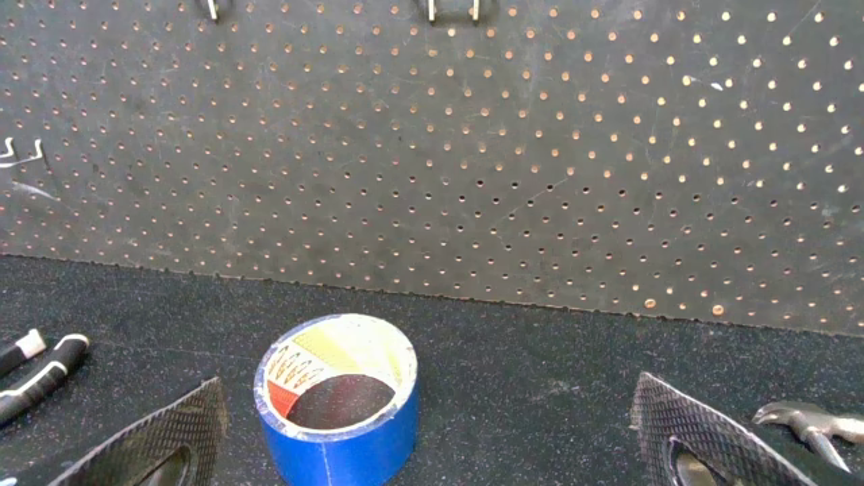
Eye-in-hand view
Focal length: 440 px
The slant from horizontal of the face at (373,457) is 88 deg.
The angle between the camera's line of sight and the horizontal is 30 deg.
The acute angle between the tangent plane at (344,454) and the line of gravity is 0 deg.
